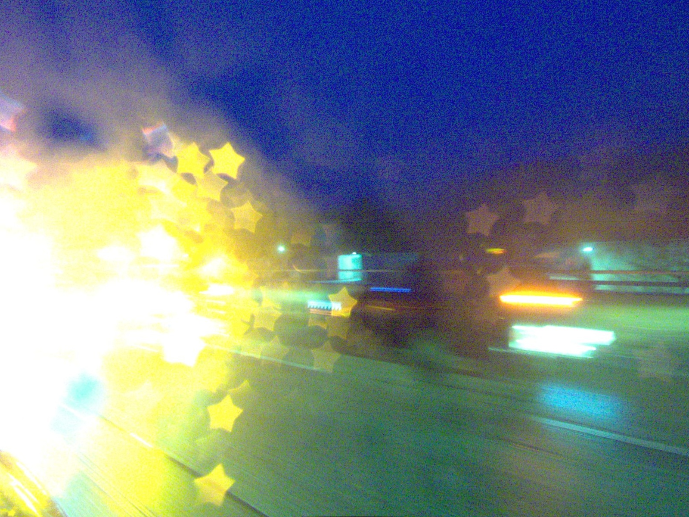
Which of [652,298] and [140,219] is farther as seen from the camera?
[140,219]

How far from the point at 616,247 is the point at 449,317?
159ft

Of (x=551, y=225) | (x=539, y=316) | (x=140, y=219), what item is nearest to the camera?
(x=539, y=316)

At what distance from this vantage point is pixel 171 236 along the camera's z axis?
97.6 ft

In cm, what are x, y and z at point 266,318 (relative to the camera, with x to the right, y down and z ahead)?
(-211, 157, 1171)

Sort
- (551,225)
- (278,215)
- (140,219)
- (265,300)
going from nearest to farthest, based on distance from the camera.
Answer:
1. (265,300)
2. (140,219)
3. (551,225)
4. (278,215)

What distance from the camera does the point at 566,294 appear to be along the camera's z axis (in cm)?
456

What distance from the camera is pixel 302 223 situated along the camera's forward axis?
226 feet

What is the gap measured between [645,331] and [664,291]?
2.09 feet

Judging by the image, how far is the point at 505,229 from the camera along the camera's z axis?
3893 cm

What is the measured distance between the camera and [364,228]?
6090 centimetres

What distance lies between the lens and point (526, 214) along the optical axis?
123 ft

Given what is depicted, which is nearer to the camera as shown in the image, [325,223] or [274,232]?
[325,223]

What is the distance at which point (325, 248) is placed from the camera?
66983mm

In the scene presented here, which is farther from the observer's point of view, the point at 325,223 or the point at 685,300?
the point at 325,223

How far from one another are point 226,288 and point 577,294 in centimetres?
486

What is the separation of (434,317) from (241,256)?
242 feet

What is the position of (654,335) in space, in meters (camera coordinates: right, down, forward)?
(4.43, 1.07, 6.01)

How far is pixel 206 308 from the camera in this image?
6298 mm

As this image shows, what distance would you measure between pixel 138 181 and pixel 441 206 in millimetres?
41406

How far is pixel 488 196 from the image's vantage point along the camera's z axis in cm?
3977

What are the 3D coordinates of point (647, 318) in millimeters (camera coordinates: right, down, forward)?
(4381, 836, 6083)

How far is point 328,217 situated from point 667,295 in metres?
61.4
